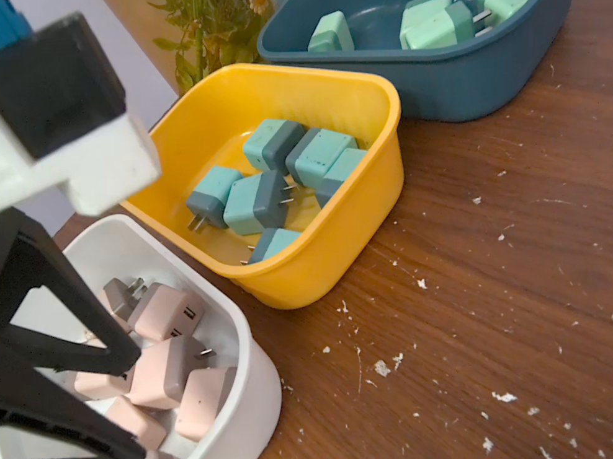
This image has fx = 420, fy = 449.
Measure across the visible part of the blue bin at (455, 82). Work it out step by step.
Physical size ≈ 25.1 cm
Edge pixels: (270, 20), (564, 20)
Apparent size = 564 − 270 = 294 px
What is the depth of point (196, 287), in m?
0.261
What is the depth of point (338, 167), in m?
0.313
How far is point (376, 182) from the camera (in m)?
0.269
